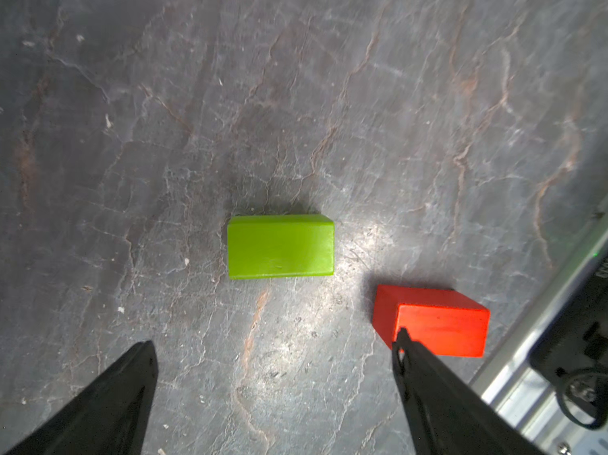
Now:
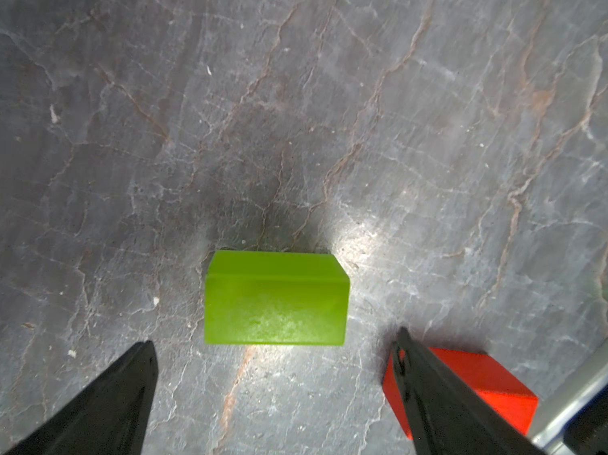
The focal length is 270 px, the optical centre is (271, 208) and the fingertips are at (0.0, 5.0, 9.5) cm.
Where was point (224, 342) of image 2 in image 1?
[243, 278]
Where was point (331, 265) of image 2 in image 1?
[321, 218]
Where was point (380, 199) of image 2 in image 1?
[355, 169]
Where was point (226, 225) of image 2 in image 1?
[238, 196]
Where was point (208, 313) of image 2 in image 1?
[227, 265]
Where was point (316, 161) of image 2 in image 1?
[304, 143]
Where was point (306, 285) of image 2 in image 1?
[302, 228]
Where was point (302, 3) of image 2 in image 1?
[285, 30]
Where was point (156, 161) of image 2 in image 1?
[184, 151]
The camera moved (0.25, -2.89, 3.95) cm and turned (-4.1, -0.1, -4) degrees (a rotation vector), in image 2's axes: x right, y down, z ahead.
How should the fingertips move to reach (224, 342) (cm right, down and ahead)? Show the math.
In image 1: (243, 278)
Lens distortion: small
With the camera's turn undone = (243, 278) rotated by (4.1, 0.1, 4) degrees = (240, 256)
Parallax in y = 256 − 342 = -86 px
Pixels from centre = 256 − 208 = 48 px
Depth = (focal length × move down − pixels from centre × move ahead) ÷ parallax = (270 × (-2.89) − 48 × 3.95) ÷ (-86) = (-780.3 − 189.6) ÷ (-86) = -969.9 ÷ (-86) = 11.3 cm
Right of the camera ≈ -2.0 cm
Down from the camera ≈ 5.3 cm
Offset = (right, down, depth) − fingertips = (-2.0, 5.3, 11.3) − (0.0, 5.0, 9.5) = (-2.0, 0.3, 1.8) cm
Would closing now pinch that exact spot? maybe
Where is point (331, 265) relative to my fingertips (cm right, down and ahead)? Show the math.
In image 1: (321, 218)
Lens distortion: small
With the camera's turn undone = (321, 218) rotated by (4.1, 0.1, 4) degrees = (321, 202)
Parallax in y = 202 − 265 = -63 px
Pixels from centre = 202 − 208 = -6 px
Depth = (focal length × move down − pixels from centre × move ahead) ÷ parallax = (270 × (-2.89) − (-6) × 3.95) ÷ (-63) = (-780.3 − (-23.7)) ÷ (-63) = -756.6 ÷ (-63) = 12.0 cm
Right of the camera = (x − centre x) × depth ÷ focal length = (331 − 271) × 12.0 ÷ 270 = 2.7 cm
Down from the camera = (y − centre y) × depth ÷ focal length = (265 − 208) × 12.0 ÷ 270 = 2.5 cm
Offset = (right, down, depth) − fingertips = (2.7, 2.5, 12.0) − (0.0, 5.0, 9.5) = (2.7, -2.5, 2.5) cm
Would closing now pinch that exact spot? no
